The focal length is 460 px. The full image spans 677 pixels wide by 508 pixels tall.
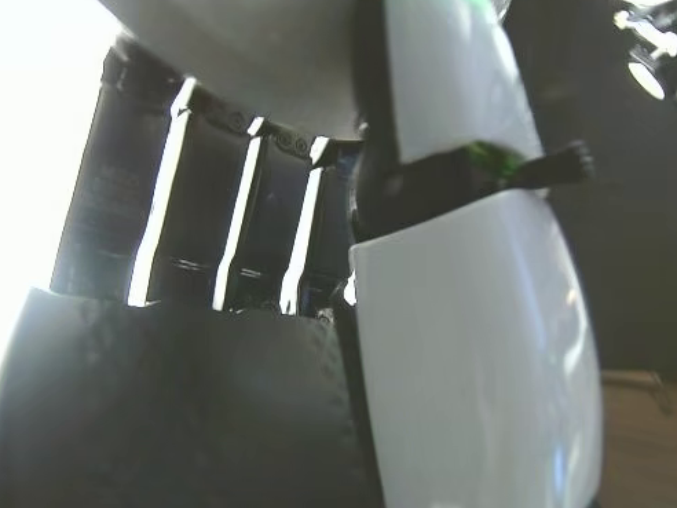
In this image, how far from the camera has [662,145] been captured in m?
0.962

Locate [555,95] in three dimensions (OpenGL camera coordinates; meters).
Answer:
(0.457, 0.333, -1.002)

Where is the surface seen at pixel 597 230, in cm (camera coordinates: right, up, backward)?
(56.6, 5.0, -101.4)

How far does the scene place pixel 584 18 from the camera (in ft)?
3.153

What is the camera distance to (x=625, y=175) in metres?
0.991

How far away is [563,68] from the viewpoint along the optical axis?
3.247 feet

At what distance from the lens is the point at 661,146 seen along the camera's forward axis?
3.160 feet

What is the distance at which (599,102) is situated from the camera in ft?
3.232

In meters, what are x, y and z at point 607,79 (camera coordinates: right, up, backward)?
(0.553, 0.358, -0.975)

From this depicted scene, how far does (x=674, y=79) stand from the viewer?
48.5cm

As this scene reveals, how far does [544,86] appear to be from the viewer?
3.300 feet

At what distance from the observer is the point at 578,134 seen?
1003mm
